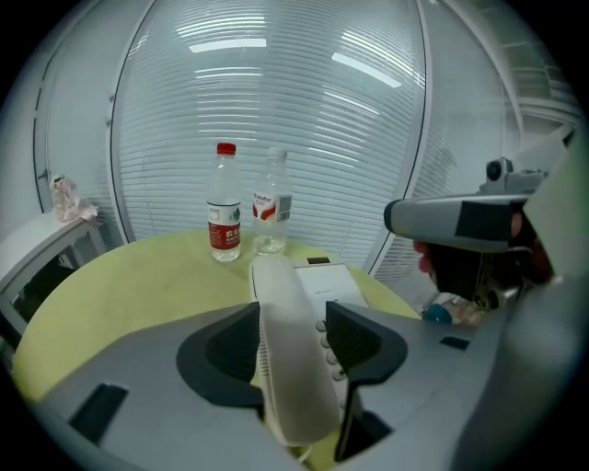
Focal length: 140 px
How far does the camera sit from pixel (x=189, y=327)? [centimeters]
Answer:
~4.8 centimetres
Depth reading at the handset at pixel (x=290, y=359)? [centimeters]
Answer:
~11.2 centimetres
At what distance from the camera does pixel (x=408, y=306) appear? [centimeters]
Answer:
~23.7 centimetres
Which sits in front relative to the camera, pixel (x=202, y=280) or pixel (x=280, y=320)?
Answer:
pixel (x=280, y=320)
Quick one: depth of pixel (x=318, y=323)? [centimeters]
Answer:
~14.5 centimetres
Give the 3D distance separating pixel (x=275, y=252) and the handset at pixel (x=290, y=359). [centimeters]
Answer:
~19.2 centimetres
